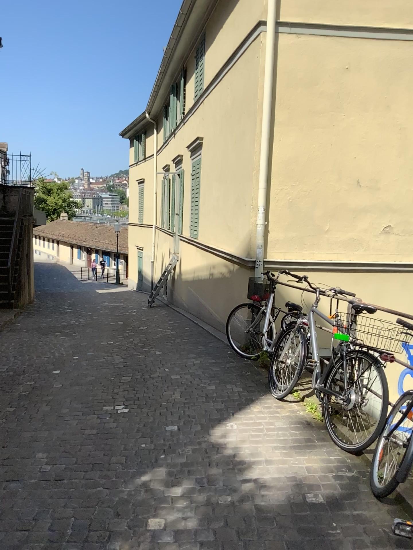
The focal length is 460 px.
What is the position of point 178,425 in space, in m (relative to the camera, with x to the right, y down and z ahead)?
(-0.23, 1.20, 3.61)

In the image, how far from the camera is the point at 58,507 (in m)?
2.53

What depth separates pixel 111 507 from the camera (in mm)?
2521

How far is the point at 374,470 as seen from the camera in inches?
110

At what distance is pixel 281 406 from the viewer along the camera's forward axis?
13.1ft

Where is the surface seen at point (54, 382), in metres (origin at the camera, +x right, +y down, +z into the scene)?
(-1.57, 1.11, 4.68)

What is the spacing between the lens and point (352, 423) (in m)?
3.52

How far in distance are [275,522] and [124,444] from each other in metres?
1.31

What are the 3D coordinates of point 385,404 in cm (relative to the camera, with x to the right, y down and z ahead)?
(116, 85, 298)

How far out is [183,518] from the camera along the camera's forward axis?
2410 millimetres

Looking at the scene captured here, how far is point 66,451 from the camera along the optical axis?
3193 mm

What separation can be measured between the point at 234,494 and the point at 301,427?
109 centimetres

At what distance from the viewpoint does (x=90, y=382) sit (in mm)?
4707

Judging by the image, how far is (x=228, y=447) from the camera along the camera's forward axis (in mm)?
3234
